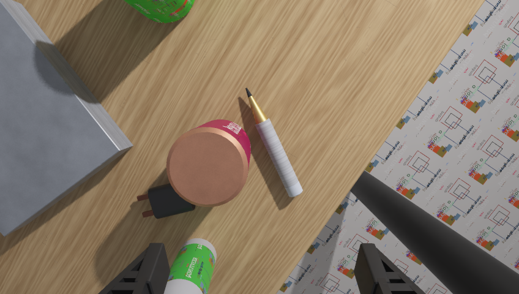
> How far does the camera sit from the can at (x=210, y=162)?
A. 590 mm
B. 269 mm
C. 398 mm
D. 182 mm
B
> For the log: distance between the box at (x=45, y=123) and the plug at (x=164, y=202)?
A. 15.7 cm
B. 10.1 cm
A
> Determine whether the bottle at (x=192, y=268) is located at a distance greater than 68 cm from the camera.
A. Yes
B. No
B
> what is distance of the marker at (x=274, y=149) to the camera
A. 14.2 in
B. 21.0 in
A
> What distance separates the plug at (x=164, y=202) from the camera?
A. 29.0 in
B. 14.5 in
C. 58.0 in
B
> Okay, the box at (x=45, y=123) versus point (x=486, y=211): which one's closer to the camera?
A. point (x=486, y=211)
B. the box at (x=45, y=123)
B
